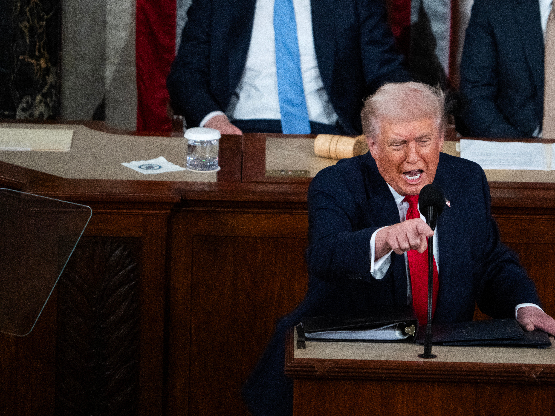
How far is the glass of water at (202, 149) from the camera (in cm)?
2034.7
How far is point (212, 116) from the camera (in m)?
20.744
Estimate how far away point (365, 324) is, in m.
19.131
